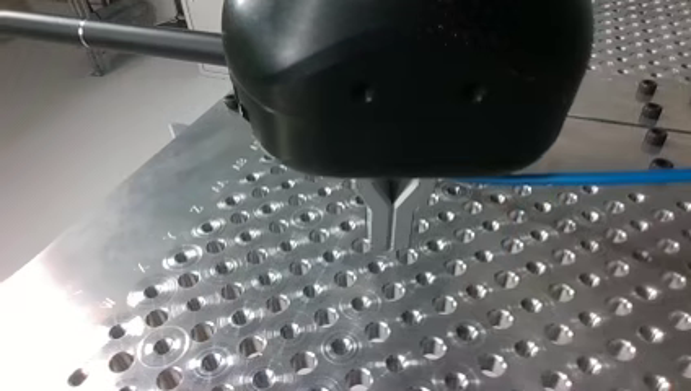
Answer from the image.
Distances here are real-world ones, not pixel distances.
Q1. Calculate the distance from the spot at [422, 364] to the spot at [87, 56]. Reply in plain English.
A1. Straight-line distance, the spot at [422, 364] to the spot at [87, 56]: 224.1 centimeters.

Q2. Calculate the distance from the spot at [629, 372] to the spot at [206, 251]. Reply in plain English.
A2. Straight-line distance, the spot at [629, 372] to the spot at [206, 251]: 16.5 centimeters.

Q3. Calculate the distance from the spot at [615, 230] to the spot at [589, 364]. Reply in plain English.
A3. Straight-line distance, the spot at [615, 230] to the spot at [589, 364]: 7.4 centimeters.

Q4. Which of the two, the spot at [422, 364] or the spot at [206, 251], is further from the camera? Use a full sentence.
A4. Between the spot at [422, 364] and the spot at [206, 251], the more distant from the lens is the spot at [206, 251].

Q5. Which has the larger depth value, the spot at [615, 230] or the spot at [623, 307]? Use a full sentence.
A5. For the spot at [615, 230] versus the spot at [623, 307], the deeper object is the spot at [615, 230].

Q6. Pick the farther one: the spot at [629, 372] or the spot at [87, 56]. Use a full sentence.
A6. Between the spot at [629, 372] and the spot at [87, 56], the more distant from the lens is the spot at [87, 56].

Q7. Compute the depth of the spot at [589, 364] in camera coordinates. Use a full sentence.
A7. As far as I can tell, the spot at [589, 364] is 16.4 centimeters from the camera.

